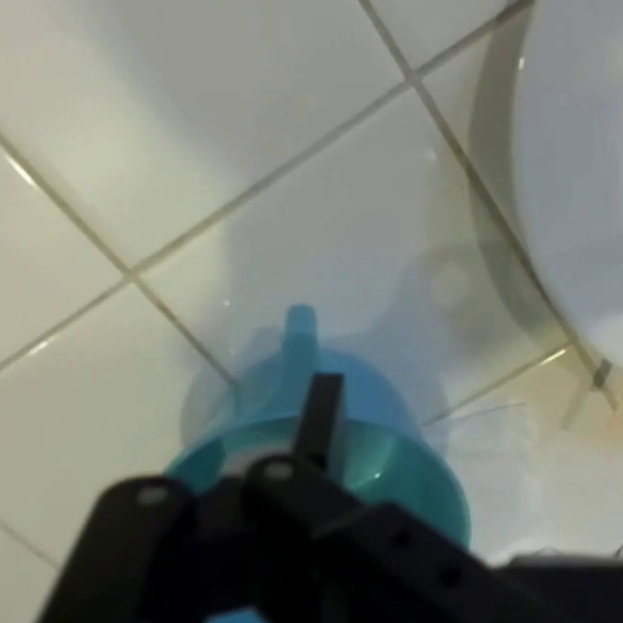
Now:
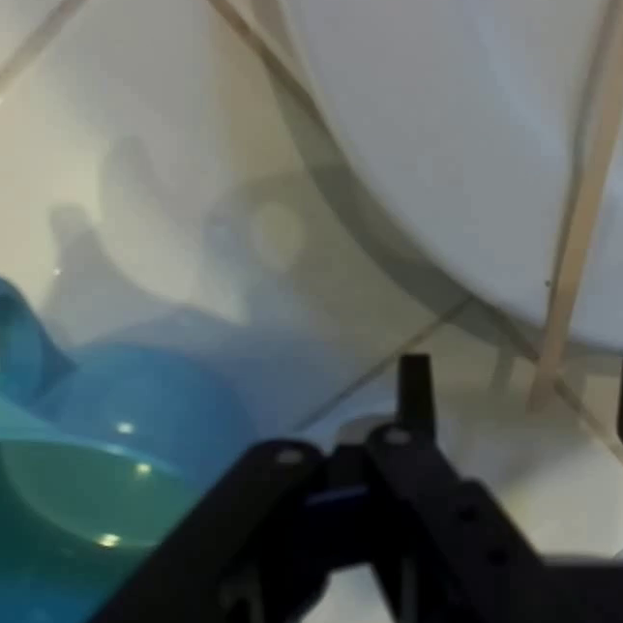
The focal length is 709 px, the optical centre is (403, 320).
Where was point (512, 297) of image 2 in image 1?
[613, 348]
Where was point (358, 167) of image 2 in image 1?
[535, 258]
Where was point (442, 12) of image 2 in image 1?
[603, 165]
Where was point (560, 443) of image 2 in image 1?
[610, 449]
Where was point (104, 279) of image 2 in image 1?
[321, 304]
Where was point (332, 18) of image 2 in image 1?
[539, 165]
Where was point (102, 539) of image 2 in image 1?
hidden
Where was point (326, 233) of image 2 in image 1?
[481, 288]
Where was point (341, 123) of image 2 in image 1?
[530, 229]
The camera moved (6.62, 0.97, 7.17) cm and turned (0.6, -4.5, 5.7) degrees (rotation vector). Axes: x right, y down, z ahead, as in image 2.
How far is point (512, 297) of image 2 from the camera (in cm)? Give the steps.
Match in image 1: (613, 348)
Lens distortion: small
With the camera's turn undone = (613, 348) rotated by (-0.6, 4.5, -5.7) degrees = (677, 332)
Shift in x = 677 - 512 = 165 px
Pixels from centre = 677 - 403 = 274 px
Depth = (focal length * move right - pixels from centre * move ahead) / shift = (709 * 6.62 - 274 * 7.17) / 165 = (4693.58 - 1964.58) / 165 = 2729 / 165 = 16.5 cm
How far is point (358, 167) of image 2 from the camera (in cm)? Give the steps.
Match in image 1: (535, 258)
Lens distortion: small
With the camera's turn undone = (535, 258) rotated by (-0.6, 4.5, -5.7) degrees = (587, 249)
Shift in x = 587 - 358 = 229 px
Pixels from centre = 587 - 403 = 184 px
Depth = (focal length * move right - pixels from centre * move ahead) / shift = (709 * 6.62 - 184 * 7.17) / 229 = (4693.58 - 1319.28) / 229 = 3374.3 / 229 = 14.7 cm
